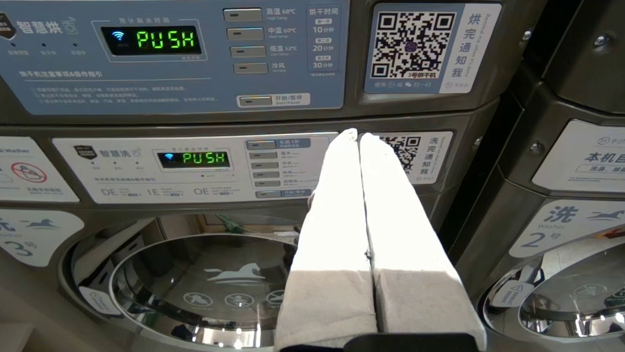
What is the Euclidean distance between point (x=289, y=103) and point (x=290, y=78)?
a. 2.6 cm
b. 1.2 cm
a
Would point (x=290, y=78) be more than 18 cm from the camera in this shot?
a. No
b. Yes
b
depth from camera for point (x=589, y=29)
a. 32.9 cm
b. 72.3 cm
a
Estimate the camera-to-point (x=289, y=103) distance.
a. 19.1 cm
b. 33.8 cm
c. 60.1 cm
b
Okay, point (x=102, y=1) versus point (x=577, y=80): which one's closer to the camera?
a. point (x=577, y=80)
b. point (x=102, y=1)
b
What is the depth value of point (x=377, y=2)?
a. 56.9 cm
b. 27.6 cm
b
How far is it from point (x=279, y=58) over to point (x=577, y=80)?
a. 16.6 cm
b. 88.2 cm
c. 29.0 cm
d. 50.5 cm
c
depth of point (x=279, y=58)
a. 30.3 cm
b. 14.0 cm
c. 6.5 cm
a
